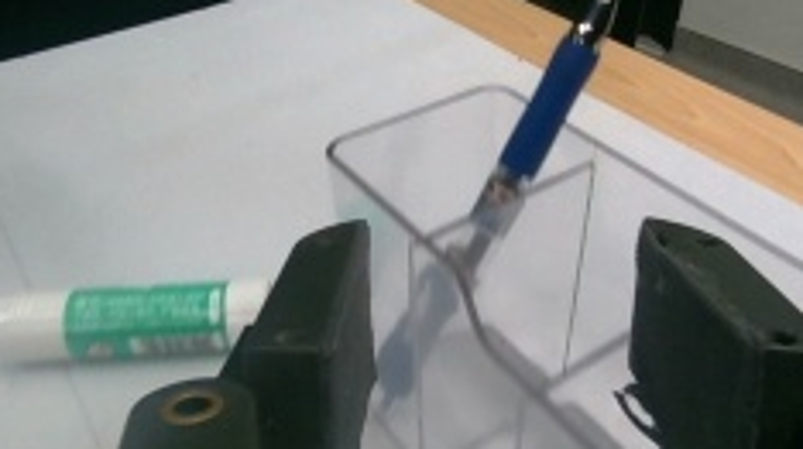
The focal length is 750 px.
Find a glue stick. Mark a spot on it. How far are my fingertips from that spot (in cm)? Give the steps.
Where the fingertips would meet: at (496, 282), depth ≈ 11.2 cm
Glue stick: at (180, 317), depth ≈ 26.1 cm
Ahead = object depth − fingertip depth = 26.1 − 11.2 = 14.9 cm
Right of the fingertips ≈ -9.9 cm
Down from the fingertips ≈ 2.1 cm
Total distance = √(ahead² + right² + down²) = √(14.9² + (-9.9)² + 2.1²) = 18.0 cm
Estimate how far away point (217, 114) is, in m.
0.41
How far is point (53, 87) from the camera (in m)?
0.44
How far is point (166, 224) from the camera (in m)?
0.34
